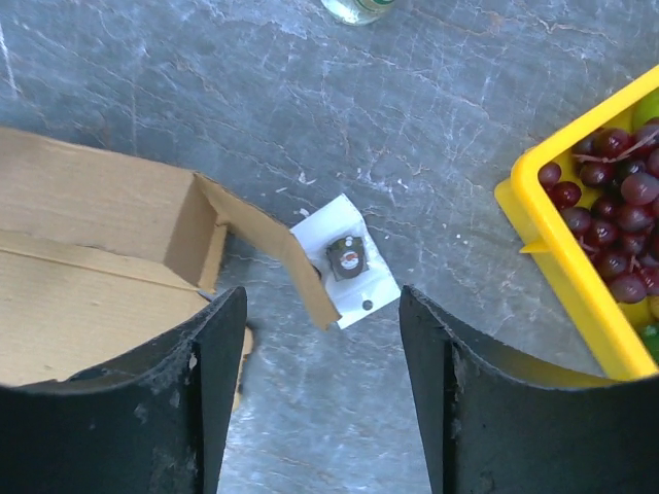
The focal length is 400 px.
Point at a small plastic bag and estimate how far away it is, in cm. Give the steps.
Location: (335, 239)
Edge pixels: (319, 210), (371, 312)
Size in pixels = sqrt((371 - 319)^2 + (312 - 210)^2) = 114 px
Real size: about 8.3 cm
Distance = focal length * real size / size in pixels = 400 * 8.3 / 114 = 29.1 cm
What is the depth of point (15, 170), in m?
0.183
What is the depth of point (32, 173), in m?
0.184
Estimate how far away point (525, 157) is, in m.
0.247
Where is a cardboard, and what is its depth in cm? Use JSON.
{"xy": [113, 237], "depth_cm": 17.9}
